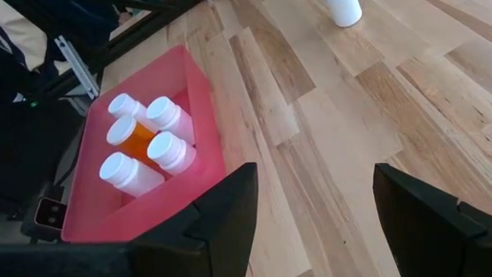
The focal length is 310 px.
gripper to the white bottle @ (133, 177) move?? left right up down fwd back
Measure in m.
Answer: 0.198 metres left; 0.139 metres down; 0.229 metres forward
